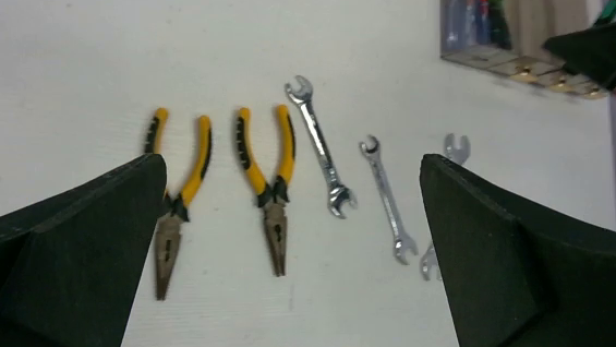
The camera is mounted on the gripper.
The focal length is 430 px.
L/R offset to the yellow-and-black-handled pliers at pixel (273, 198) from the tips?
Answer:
2.7 cm left
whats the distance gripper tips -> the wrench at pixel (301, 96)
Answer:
29.6 cm
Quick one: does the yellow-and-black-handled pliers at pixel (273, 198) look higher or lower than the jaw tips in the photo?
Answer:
lower
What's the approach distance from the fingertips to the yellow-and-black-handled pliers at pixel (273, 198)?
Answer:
11.5 cm
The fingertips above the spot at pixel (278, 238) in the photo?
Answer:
yes
